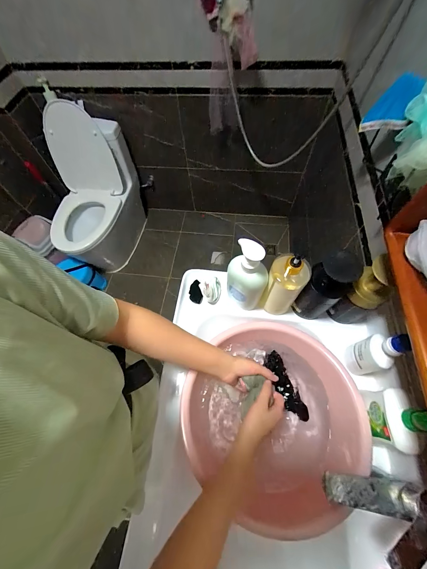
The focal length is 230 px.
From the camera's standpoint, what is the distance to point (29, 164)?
4.503 feet

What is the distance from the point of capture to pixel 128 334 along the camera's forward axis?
353 millimetres

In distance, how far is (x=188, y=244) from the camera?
182.7cm

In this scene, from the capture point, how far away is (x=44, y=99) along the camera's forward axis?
48.47 inches

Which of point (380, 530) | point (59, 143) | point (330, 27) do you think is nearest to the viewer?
point (380, 530)

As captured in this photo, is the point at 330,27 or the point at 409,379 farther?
the point at 330,27

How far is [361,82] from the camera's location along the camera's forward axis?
69.9cm

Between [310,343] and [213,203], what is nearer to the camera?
[310,343]

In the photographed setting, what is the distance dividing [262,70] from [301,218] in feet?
2.64

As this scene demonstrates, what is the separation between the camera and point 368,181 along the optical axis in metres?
0.68

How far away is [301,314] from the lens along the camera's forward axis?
557 mm

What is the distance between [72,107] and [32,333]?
4.867 ft

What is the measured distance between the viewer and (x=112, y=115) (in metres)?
1.29

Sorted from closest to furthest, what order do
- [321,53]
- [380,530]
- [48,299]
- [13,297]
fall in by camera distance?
1. [13,297]
2. [48,299]
3. [380,530]
4. [321,53]

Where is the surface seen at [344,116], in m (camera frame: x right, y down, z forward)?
(0.471, -0.603, 0.823)

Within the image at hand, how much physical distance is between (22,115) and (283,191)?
1.56 meters

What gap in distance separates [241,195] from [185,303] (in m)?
1.27

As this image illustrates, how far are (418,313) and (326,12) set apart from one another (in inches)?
39.93

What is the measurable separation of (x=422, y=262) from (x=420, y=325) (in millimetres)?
81

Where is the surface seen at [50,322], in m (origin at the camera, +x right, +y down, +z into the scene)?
(-0.164, 0.038, 0.231)

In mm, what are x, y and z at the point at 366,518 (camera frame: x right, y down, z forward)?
(275, 424, 414)

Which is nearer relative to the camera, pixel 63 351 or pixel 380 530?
pixel 63 351

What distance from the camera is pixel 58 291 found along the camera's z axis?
0.795 feet
